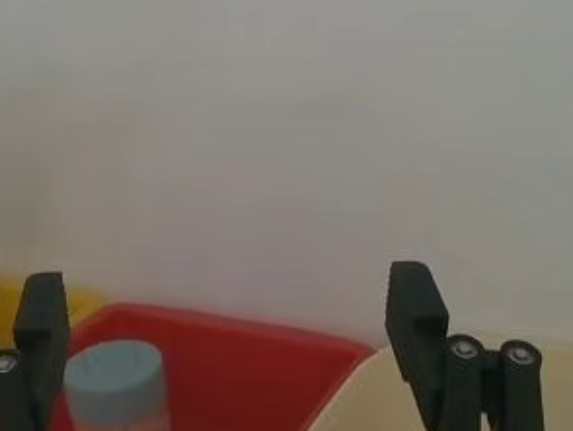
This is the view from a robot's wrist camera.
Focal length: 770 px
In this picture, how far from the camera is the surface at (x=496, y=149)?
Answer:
The camera is 36.8 cm from the surface at (x=496, y=149).
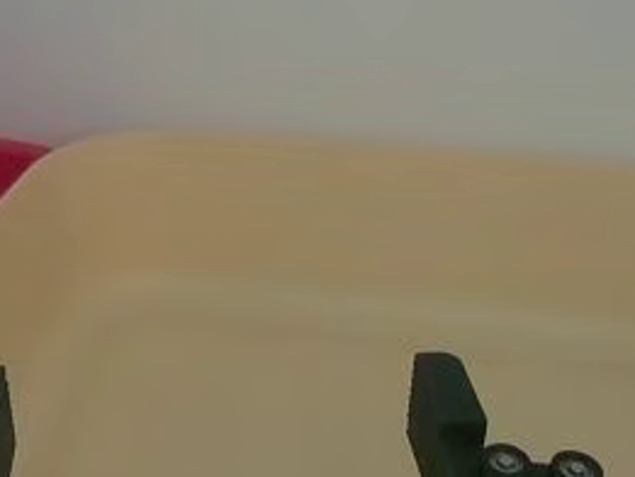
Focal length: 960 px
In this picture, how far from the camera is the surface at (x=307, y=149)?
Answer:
The camera is 40.8 cm from the surface at (x=307, y=149).
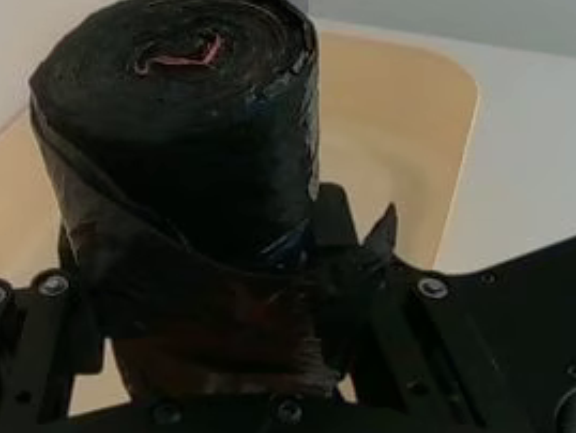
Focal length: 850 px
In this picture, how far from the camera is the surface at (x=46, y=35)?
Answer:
The camera is 52.1 cm from the surface at (x=46, y=35).
